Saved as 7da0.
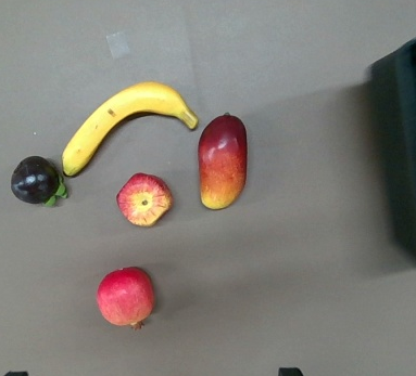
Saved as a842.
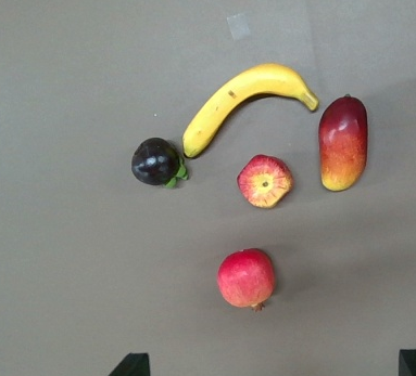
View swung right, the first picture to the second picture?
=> no
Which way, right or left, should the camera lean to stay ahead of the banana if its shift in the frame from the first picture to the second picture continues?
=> right
